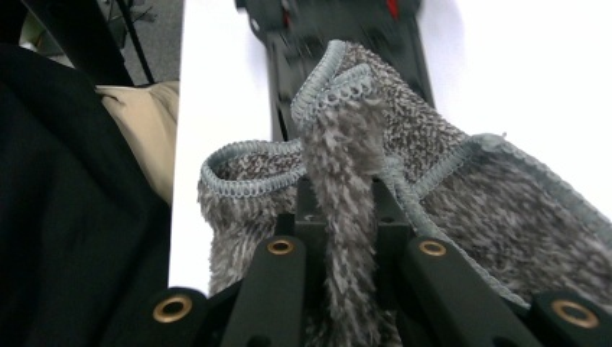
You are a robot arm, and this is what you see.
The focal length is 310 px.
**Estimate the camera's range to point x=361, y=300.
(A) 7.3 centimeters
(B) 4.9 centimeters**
A

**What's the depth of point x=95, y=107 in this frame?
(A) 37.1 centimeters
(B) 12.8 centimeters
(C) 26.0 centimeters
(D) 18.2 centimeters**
C

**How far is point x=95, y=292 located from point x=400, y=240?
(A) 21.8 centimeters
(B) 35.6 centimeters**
A

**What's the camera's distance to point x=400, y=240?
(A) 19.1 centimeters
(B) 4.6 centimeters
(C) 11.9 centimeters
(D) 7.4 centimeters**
D

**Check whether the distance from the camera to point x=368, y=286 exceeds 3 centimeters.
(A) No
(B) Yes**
B

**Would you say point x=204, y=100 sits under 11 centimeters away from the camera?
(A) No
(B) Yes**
A

